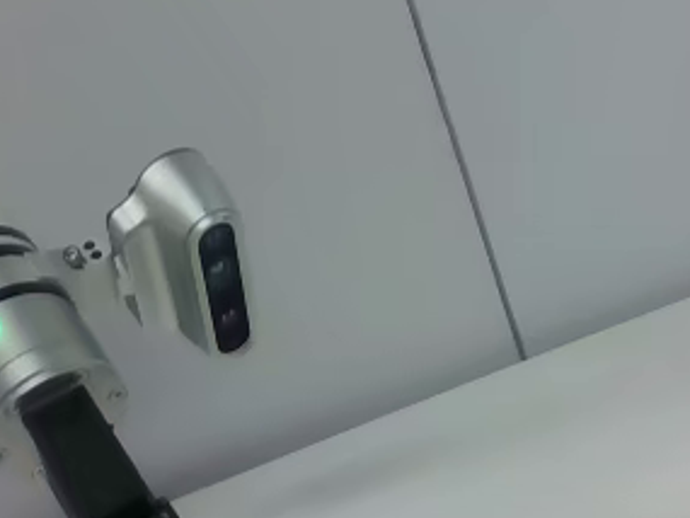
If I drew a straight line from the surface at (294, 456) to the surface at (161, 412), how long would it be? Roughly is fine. 84 mm
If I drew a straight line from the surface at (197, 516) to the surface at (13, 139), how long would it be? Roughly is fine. 240 mm
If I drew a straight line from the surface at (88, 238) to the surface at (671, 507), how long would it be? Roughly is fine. 379 mm
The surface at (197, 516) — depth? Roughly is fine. 832 mm
